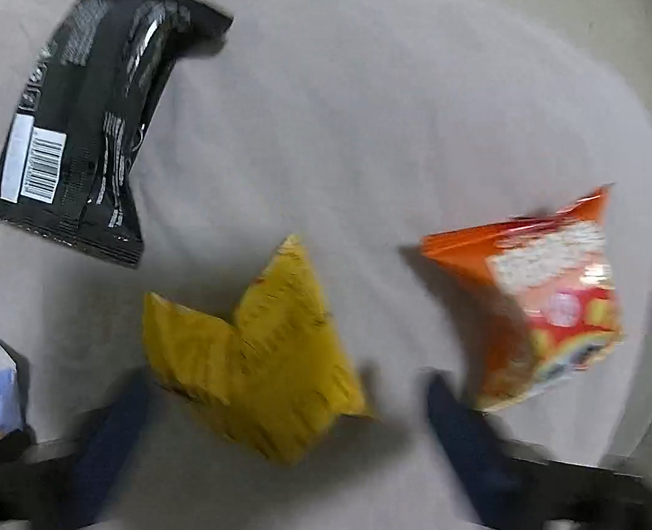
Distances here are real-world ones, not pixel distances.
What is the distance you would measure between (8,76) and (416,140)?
21.8 centimetres

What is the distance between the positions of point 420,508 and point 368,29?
0.801ft

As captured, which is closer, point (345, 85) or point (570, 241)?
point (570, 241)

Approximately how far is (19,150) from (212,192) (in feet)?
0.32

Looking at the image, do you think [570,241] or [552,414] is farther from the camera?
[552,414]

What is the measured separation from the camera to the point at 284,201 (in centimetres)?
15.6

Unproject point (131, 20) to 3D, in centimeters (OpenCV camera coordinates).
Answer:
(-8.0, -10.7, 12.2)

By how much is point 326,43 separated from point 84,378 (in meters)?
0.20

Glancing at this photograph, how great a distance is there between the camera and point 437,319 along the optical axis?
6.58 inches

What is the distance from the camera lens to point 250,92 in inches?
5.88

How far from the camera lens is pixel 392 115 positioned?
0.16m

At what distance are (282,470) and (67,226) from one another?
0.496ft

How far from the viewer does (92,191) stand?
13.5cm

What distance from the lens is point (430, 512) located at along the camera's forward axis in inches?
6.81

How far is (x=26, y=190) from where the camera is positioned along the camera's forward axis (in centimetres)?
12.8

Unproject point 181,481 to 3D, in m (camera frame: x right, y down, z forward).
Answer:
(-0.070, 0.108, 0.157)

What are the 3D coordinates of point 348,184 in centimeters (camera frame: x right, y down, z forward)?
(1.0, -3.4, 15.8)

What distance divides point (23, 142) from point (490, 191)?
218mm

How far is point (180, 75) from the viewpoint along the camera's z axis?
144 millimetres

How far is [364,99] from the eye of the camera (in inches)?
6.12
